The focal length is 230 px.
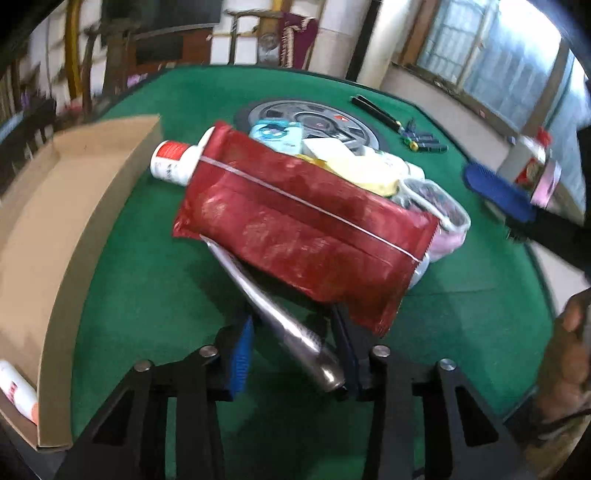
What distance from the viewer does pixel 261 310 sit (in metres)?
0.098

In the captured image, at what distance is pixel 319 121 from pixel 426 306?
0.927 ft

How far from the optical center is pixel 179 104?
27.8 cm

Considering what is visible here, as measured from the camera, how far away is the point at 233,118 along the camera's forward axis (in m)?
0.260

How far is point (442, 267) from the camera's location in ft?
0.578

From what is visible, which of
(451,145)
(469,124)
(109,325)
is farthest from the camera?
(469,124)

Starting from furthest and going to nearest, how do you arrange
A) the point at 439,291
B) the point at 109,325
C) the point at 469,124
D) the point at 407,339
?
1. the point at 469,124
2. the point at 439,291
3. the point at 407,339
4. the point at 109,325

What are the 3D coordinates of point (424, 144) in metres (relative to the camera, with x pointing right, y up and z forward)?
(0.230, 0.183, 0.323)

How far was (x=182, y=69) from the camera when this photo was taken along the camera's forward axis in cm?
43.3

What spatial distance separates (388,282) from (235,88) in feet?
1.412

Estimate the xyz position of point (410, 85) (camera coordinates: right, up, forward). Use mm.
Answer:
(943, 1324, 1311)

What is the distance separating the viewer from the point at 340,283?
112 millimetres

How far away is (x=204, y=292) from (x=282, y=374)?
0.066 m

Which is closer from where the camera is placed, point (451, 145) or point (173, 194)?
point (173, 194)

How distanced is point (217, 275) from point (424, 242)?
0.122m

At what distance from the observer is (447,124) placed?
3.572 feet

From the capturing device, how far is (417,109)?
566mm

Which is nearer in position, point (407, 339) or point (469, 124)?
point (407, 339)

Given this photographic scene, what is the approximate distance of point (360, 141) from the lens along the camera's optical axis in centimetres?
28.2

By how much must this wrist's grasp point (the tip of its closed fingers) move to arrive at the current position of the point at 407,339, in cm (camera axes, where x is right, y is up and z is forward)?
(7.7, -2.7, 0.0)

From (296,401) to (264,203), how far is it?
0.105 m

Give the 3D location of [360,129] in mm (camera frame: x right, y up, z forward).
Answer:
(102, 185, 309)

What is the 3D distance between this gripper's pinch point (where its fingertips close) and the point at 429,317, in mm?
104

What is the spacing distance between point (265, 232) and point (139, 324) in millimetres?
94

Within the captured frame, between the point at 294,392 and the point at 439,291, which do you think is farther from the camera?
the point at 439,291

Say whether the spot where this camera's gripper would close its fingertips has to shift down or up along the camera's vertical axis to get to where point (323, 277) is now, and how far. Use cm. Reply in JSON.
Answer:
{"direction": "up", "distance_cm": 2.0}

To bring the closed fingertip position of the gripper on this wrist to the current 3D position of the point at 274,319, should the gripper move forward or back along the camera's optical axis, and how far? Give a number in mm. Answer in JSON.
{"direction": "back", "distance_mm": 36}
